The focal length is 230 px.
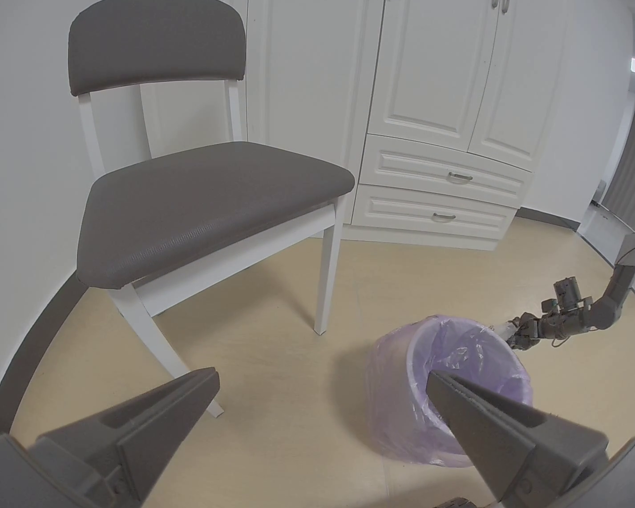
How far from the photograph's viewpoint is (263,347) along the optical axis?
0.569m

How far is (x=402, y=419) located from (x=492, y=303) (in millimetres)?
717

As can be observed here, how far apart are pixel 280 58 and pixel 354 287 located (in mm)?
777

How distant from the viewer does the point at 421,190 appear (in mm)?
832

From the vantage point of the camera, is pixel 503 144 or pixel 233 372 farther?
pixel 503 144

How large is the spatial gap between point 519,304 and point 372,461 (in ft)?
2.734

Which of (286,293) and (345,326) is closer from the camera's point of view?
(345,326)

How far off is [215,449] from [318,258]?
690 mm

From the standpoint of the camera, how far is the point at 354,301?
72.4 cm

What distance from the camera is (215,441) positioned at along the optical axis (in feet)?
1.213

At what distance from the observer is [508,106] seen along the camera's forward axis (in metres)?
0.607

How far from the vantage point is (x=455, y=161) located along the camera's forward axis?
75.4 cm

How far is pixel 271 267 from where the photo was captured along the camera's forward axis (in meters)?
0.827

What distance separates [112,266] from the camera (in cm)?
15.4

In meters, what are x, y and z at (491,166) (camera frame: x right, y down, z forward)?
(0.698, -0.355, 0.755)

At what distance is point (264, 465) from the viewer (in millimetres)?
345

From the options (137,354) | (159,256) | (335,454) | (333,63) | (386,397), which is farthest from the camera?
(333,63)

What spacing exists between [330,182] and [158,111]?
76.2cm

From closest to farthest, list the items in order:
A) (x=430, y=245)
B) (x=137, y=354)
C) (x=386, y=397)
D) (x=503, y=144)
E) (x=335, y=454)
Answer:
(x=386, y=397) < (x=335, y=454) < (x=137, y=354) < (x=503, y=144) < (x=430, y=245)

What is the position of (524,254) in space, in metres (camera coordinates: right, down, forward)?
(1.201, -0.003, 1.054)

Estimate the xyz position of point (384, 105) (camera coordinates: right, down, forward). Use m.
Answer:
(0.217, -0.485, 0.656)

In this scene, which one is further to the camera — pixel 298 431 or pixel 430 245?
pixel 430 245

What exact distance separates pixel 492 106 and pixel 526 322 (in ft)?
2.423
